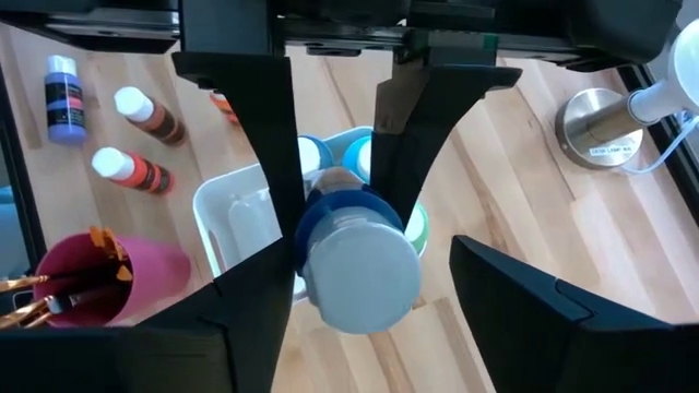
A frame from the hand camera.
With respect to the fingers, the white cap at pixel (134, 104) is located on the left.
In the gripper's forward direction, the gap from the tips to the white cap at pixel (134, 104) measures twenty-four centimetres.
